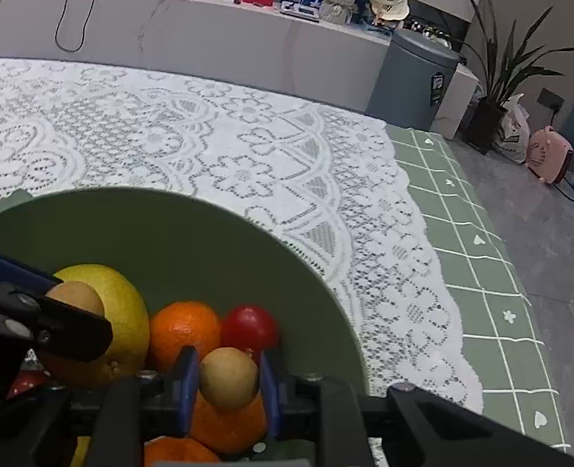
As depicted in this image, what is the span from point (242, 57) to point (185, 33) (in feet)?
0.755

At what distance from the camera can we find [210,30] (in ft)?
4.590

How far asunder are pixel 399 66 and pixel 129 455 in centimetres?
146.1

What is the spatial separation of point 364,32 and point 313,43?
21.6cm

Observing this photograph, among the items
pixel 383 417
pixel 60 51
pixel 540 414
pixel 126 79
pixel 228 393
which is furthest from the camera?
pixel 60 51

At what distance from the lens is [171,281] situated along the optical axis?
220 mm

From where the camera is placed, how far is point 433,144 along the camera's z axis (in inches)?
22.10

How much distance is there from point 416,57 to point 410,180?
996 millimetres

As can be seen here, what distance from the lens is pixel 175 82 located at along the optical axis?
0.502 m

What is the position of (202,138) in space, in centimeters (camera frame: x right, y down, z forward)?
(-8.3, -9.7, 41.4)

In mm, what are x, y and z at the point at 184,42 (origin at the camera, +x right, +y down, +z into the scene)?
(-359, -714, 1423)

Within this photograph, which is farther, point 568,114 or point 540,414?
point 568,114

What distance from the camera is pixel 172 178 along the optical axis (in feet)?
1.161

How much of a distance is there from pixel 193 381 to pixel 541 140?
6.871 feet

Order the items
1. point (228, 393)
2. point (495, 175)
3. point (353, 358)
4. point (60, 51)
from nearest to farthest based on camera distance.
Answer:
point (228, 393)
point (353, 358)
point (60, 51)
point (495, 175)

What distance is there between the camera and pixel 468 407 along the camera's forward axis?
25.8 cm

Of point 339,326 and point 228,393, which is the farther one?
point 339,326

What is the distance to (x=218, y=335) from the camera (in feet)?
0.677

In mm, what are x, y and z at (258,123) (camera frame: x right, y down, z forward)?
(-30, -123, 466)

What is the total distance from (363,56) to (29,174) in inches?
55.51

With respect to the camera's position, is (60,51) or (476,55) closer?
(60,51)

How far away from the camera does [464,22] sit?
5.282 ft

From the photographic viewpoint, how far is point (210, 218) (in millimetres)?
210
